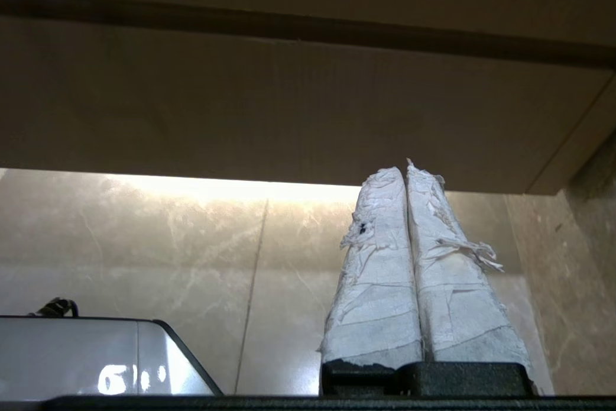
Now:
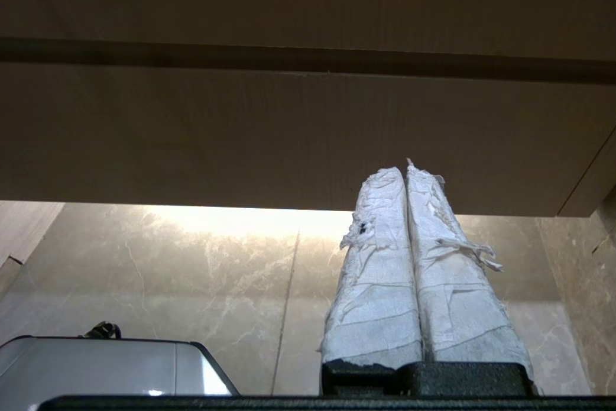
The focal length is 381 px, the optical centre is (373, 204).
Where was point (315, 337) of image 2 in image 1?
[285, 310]
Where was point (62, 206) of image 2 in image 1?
[6, 170]
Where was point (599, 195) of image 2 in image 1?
[567, 175]
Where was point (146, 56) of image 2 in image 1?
[93, 11]
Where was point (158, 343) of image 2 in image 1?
[118, 321]
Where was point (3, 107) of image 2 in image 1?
out of view
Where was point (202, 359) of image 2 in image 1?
[166, 338]
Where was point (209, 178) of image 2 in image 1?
[170, 148]
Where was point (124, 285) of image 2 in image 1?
[80, 256]
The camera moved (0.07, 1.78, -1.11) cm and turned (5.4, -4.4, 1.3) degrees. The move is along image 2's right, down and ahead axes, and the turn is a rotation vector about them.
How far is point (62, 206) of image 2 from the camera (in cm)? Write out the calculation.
Match in image 1: (6, 170)
Lens distortion: too large to triangulate
Estimated depth ≈ 88.6 cm
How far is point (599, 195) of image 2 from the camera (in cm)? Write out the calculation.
Match in image 1: (567, 175)
Lens distortion: small
Without the rotation = (567, 175) rotated by (-5.4, 4.4, -1.3) degrees = (604, 206)
Parallax in y = 206 - 195 = 11 px
Pixels from centre = 206 - 204 = 2 px
Depth = (focal length * move down - pixels from centre * move ahead) / parallax = (381 * 1.78 - 2 * (-1.11)) / 11 = (678.18 - (-2.22)) / 11 = 680.4 / 11 = 61.9 cm
